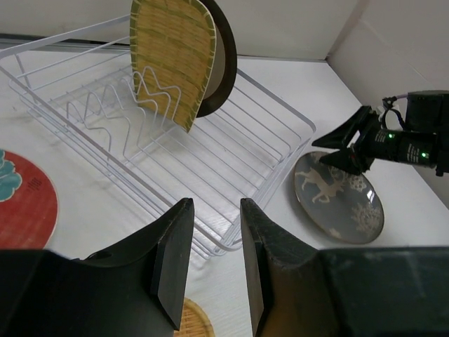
Q1. To withdraw sideways from the dish rack at (239, 151), should the gripper move to the left or to the right?
Options: left | right
A1. left

Q2. With the dish rack at (239, 151) as the reference, is the yellow woven fan-shaped plate at (172, 31) down or up on screen?
Options: down | up
A2. up

Q3. To open up space between the gripper and the yellow woven fan-shaped plate at (172, 31), which way should the gripper move sideways?
Options: right | left
A3. right

